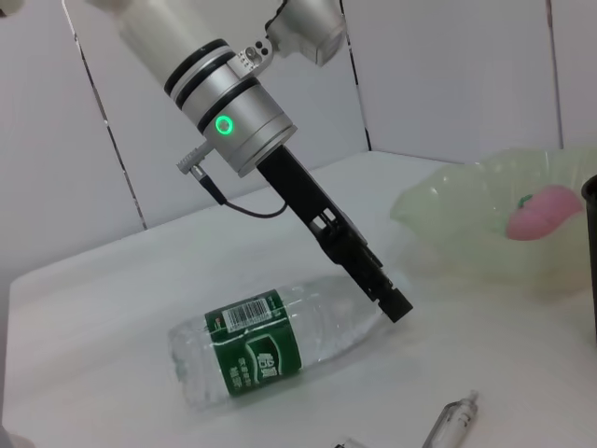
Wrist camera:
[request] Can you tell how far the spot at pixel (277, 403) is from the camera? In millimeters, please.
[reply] Close to 383 mm.
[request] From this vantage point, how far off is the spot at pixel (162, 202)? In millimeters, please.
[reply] That's 868 mm.
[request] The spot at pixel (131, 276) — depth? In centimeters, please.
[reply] It's roughly 68.2 cm from the lens.
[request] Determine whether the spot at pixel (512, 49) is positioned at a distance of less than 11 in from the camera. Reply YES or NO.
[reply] NO
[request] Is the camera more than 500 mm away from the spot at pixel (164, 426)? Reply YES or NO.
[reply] NO
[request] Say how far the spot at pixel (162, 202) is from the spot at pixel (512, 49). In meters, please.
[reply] ~0.531 m
